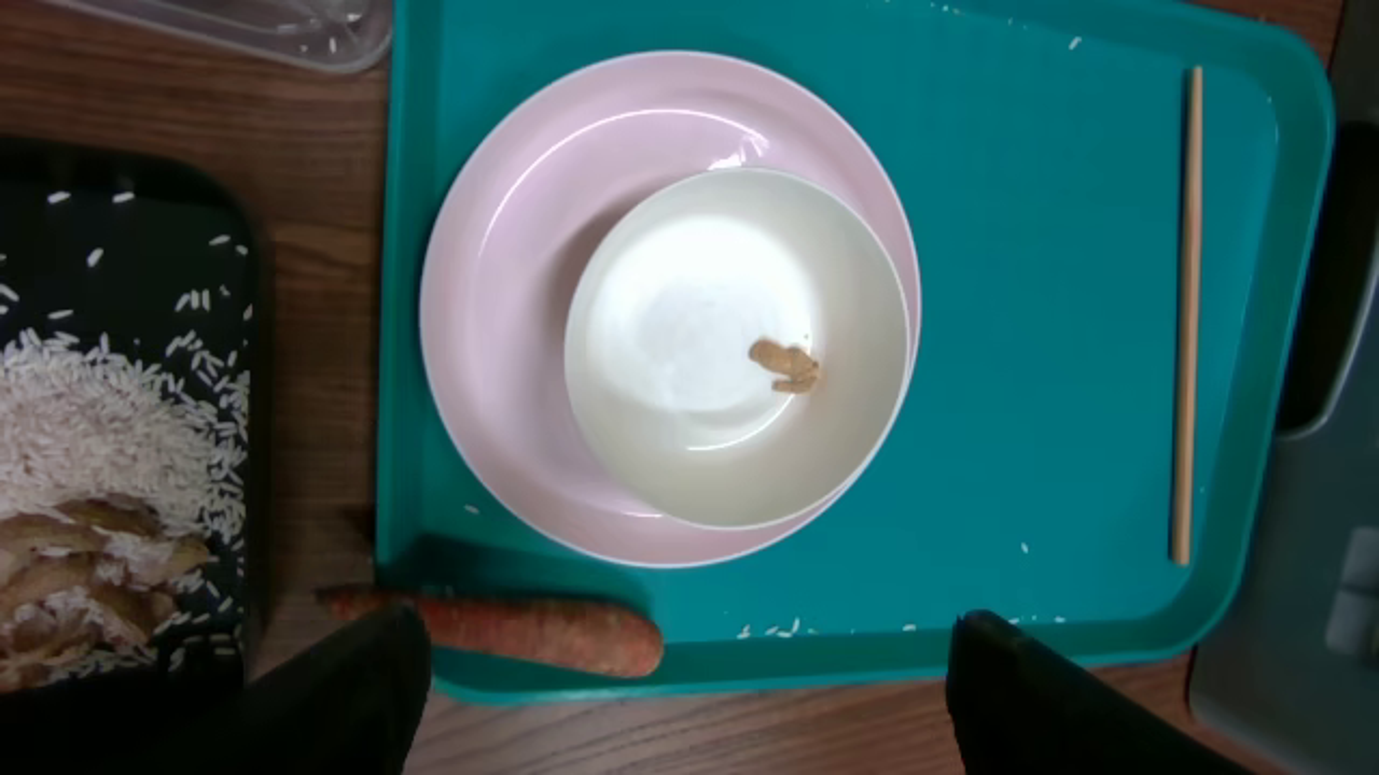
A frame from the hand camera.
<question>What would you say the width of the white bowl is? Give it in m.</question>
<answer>0.123 metres</answer>
